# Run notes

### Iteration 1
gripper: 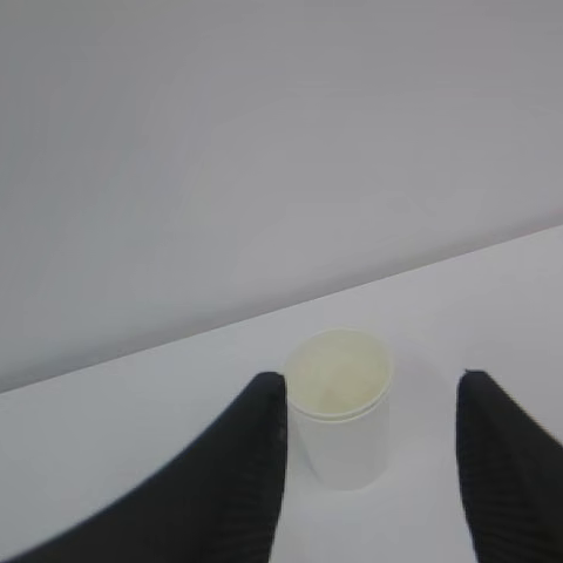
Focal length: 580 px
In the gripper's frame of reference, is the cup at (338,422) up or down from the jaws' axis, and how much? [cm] down 12.8 cm
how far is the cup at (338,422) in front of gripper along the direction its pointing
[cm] approximately 17.0 cm

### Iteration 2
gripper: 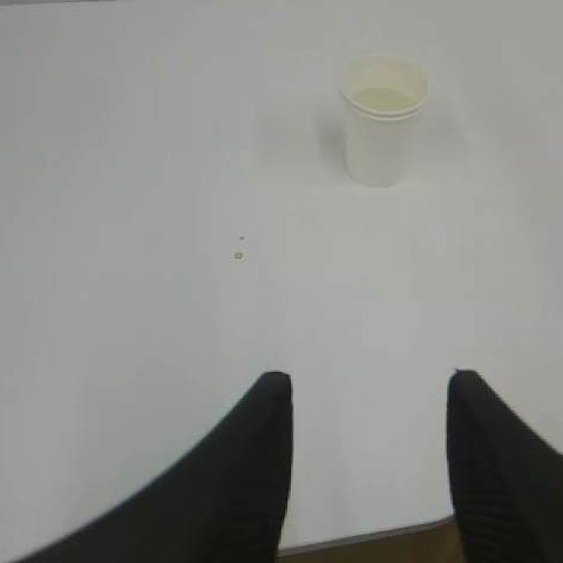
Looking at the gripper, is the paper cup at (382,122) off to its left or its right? right
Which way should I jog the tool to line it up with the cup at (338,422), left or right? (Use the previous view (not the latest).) left
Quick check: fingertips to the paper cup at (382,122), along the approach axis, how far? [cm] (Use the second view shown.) approximately 33.7 cm
